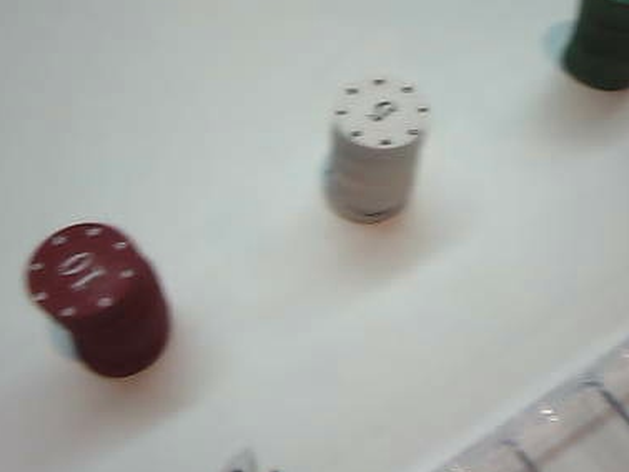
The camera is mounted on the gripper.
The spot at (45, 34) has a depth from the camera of 40 centimeters.
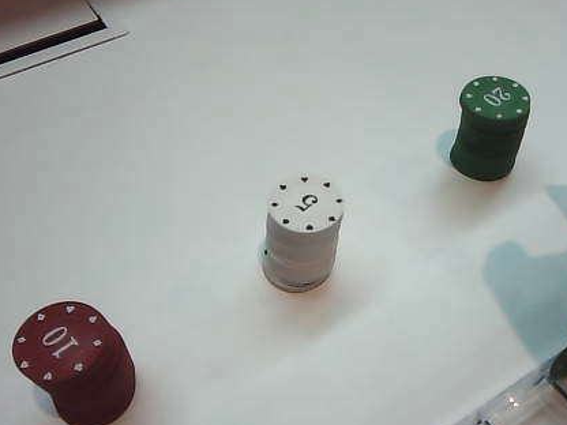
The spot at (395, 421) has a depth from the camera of 29 centimeters.
